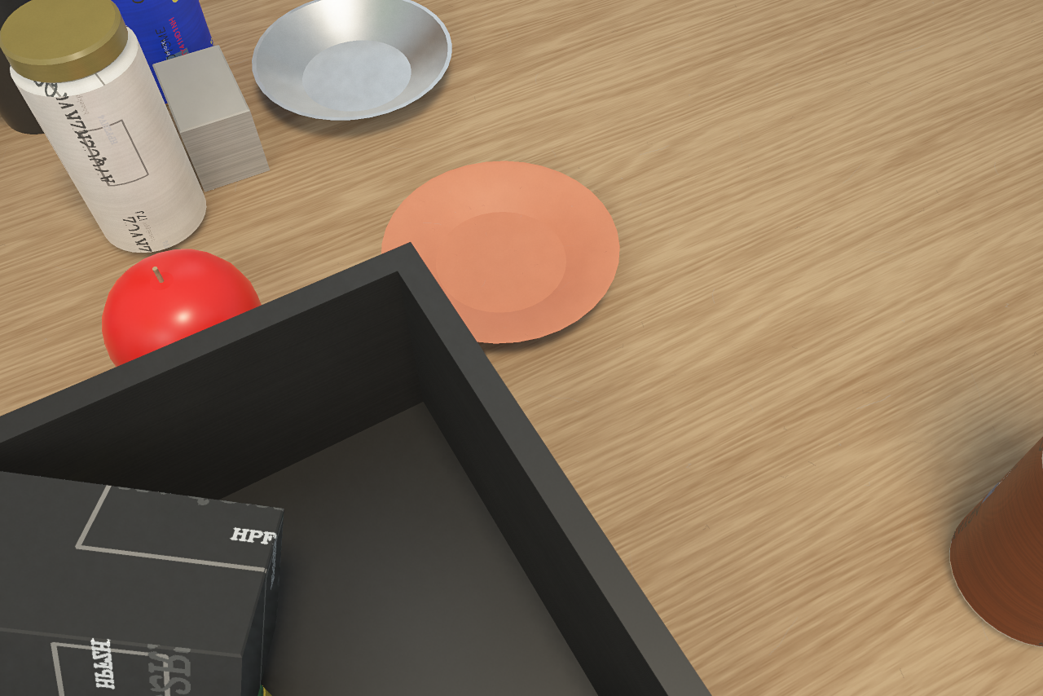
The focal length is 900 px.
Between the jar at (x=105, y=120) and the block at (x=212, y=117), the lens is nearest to the jar.
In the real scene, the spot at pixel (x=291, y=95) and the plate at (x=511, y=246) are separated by 209 millimetres, point to point.
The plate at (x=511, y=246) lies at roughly 575 millimetres from the camera.
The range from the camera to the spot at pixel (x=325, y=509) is 476 millimetres.
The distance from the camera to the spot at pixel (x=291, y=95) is 648 millimetres.
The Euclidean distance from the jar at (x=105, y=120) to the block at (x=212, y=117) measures 91 millimetres.
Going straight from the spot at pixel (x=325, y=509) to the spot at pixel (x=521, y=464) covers 161 millimetres.
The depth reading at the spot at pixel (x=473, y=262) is 568 millimetres.
